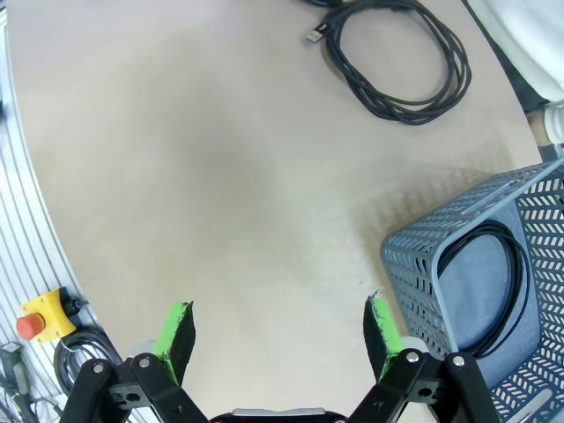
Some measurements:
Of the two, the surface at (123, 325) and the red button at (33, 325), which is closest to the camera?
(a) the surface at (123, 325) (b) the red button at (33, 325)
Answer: (a)
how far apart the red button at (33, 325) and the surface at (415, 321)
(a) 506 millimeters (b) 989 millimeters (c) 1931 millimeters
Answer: (a)
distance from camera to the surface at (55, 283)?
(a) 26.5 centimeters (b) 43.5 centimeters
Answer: (b)
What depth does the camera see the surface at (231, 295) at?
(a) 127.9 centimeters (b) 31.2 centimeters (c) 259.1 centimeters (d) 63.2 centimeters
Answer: (b)
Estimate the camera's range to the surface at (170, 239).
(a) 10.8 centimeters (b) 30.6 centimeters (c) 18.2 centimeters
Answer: (b)
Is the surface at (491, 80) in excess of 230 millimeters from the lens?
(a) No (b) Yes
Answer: (b)
